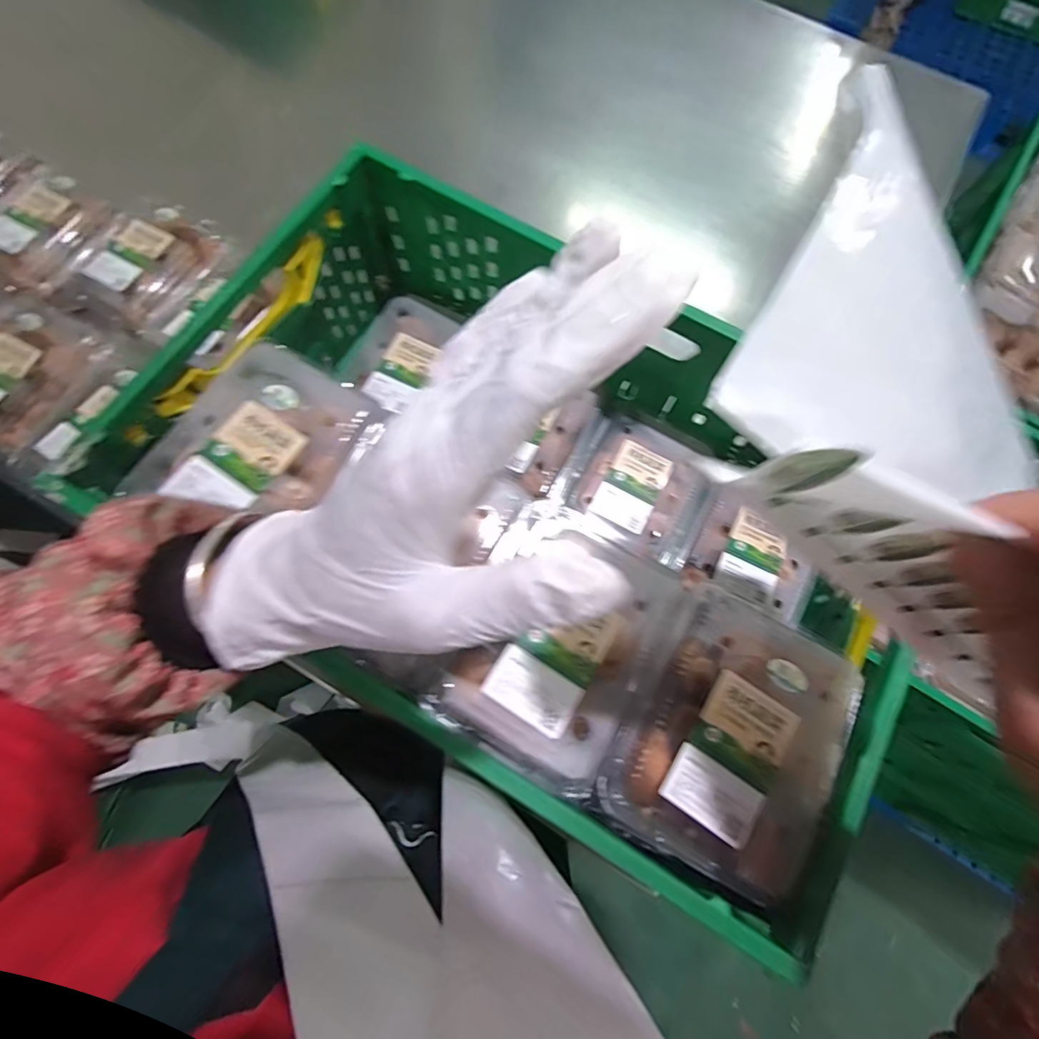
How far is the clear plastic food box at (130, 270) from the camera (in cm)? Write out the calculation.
Edges: (181, 212), (94, 322)
True size ≈ 16.8 cm
Size in pixels = sqrt((181 - 94)^2 + (322 - 212)^2) = 140 px
Focal length ≈ 510 px
Depth = focal length * true size / size in pixels = 510 * 16.8 / 140 = 61.2 cm
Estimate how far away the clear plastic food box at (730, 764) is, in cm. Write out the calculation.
Edges: (770, 608), (656, 855)
True size ≈ 18.5 cm
Size in pixels = sqrt((770 - 656)^2 + (855 - 608)^2) = 272 px
Depth = focal length * true size / size in pixels = 510 * 18.5 / 272 = 34.7 cm
